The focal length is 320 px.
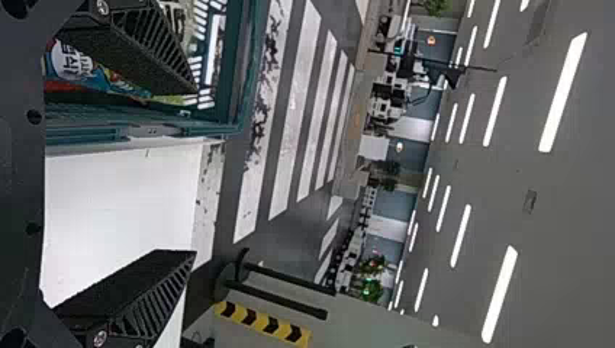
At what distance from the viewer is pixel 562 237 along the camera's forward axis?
280.0 cm

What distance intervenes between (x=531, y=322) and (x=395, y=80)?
749.9 cm

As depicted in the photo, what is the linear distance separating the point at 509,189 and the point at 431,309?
3895mm

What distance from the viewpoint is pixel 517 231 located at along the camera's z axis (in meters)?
3.696

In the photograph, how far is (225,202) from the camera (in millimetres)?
2324

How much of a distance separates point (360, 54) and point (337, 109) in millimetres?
1516

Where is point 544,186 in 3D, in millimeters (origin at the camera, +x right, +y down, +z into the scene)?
(2516, 147, 3309)

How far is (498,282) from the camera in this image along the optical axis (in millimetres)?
3790

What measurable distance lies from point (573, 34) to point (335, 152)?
3.783 m

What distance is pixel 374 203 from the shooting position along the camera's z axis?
14361 millimetres

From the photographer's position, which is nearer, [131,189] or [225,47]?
[225,47]

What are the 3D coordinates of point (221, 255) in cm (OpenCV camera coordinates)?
(-67.5, 65.3, 245.3)

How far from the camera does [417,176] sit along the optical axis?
13.840 meters

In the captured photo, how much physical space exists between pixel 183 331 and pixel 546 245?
3292 mm

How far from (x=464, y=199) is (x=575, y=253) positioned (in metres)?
3.968

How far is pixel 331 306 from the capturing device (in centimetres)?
286.2

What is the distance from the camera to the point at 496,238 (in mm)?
4260

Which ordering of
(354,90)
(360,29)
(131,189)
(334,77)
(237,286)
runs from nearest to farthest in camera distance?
(131,189)
(237,286)
(334,77)
(360,29)
(354,90)

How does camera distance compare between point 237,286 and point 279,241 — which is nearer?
point 237,286

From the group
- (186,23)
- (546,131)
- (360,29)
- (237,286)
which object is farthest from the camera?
(360,29)

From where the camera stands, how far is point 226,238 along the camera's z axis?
8.121 ft

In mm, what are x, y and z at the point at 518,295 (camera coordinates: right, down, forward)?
(2242, 1306, 3312)

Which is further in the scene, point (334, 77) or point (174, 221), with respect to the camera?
point (334, 77)
